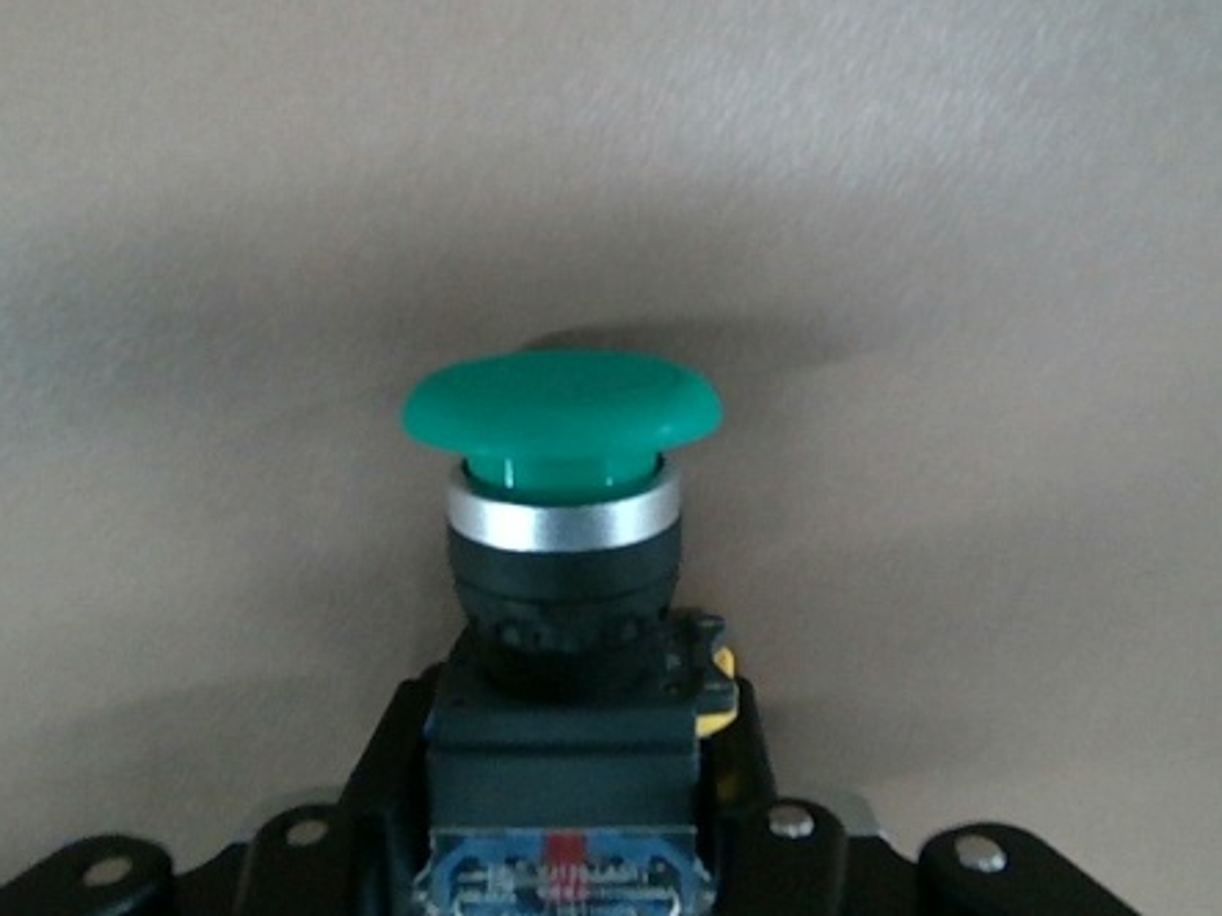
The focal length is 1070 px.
A ruler laid along the green cap at (x=547, y=426) would read about 4 centimetres.
The depth of the green cap at (x=547, y=426) is 13 centimetres.
